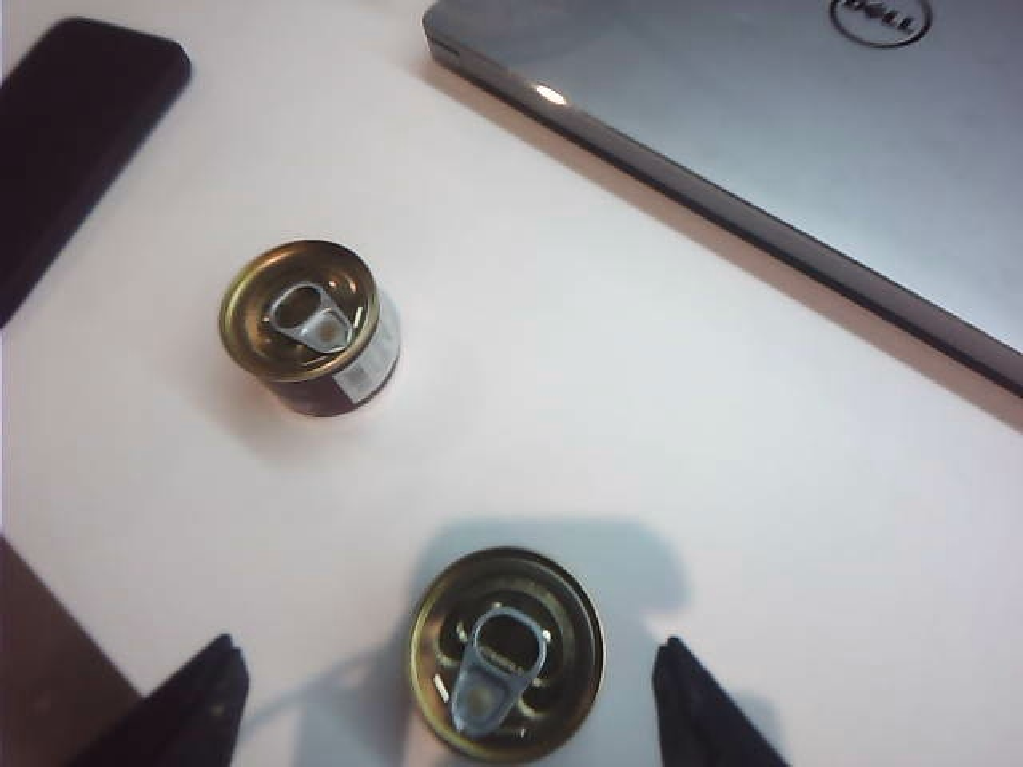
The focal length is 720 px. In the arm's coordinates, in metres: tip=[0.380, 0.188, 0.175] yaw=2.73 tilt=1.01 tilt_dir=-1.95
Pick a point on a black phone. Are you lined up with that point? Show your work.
Black phone: pixel (83, 99)
Spot straight below the gripper: (508, 702)
Error right in the picture ≈ -0.205 m
Error up in the picture ≈ 0.253 m
Picture right, in the arm's axes = (cos(yaw), sin(yaw)) = (cos(2.73), sin(2.73)) = (-0.916, 0.400)
Picture up, in the arm's axes = (-sin(yaw), cos(yaw)) = (-0.400, -0.916)
Move = error right × picture right + error up × picture up = -0.205 × (-0.916, 0.400) + 0.253 × (-0.400, -0.916) = (0.087, -0.314) m
New position = tip + move = (0.380, 0.188) + (0.087, -0.314) = (0.467, -0.126) m
Length of the move = √(0.087² + (-0.314)²) = 0.326 m
Lined up (within 0.02 m)? 0.326 ≥ 0.02, so no
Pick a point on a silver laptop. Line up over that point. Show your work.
Silver laptop: pixel (847, 131)
Spot straight below the gripper: (508, 702)
Error right in the picture ≈ 0.125 m
Error up in the picture ≈ 0.202 m
Picture right, in the arm's axes = (cos(yaw), sin(yaw)) = (cos(2.73), sin(2.73)) = (-0.916, 0.400)
Picture up, in the arm's axes = (-sin(yaw), cos(yaw)) = (-0.400, -0.916)
Move = error right × picture right + error up × picture up = 0.125 × (-0.916, 0.400) + 0.202 × (-0.400, -0.916) = (-0.195, -0.135) m
New position = tip + move = (0.380, 0.188) + (-0.195, -0.135) = (0.185, 0.053) m
Length of the move = √((-0.195)² + (-0.135)²) = 0.237 m
Already lined up (within 0.02 m)? 0.237 ≥ 0.02, so no
